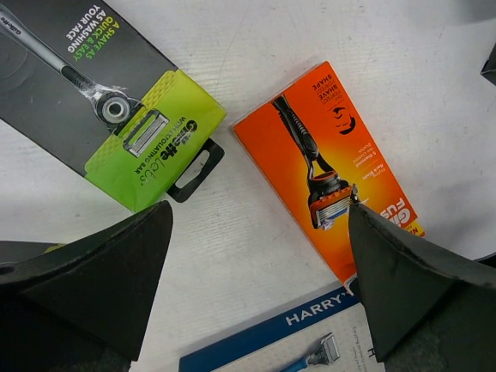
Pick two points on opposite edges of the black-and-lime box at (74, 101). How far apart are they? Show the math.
True size ~ 9.5 cm
Endpoints: (37, 143), (136, 32)
Size in pixels = sqrt((136 - 37)**2 + (143 - 32)**2) = 149 px
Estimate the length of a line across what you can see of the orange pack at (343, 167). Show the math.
True size ~ 9.9 cm
Endpoints: (285, 204), (376, 147)
Size in pixels = sqrt((376 - 285)**2 + (204 - 147)**2) = 107 px
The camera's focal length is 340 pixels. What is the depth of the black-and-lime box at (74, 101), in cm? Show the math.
Depth = focal length * true size / size in pixels = 340 * 9.5 / 149 = 21.7 cm
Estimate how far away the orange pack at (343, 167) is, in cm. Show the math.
Depth = focal length * true size / size in pixels = 340 * 9.9 / 107 = 31.5 cm
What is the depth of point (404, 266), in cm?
8.9
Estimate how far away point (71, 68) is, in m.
0.211
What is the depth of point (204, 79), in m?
0.285
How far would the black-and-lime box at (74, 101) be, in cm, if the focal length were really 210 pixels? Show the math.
Depth = focal length * true size / size in pixels = 210 * 9.5 / 149 = 13.4 cm
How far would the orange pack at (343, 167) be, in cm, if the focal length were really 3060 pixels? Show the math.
Depth = focal length * true size / size in pixels = 3060 * 9.9 / 107 = 283.1 cm
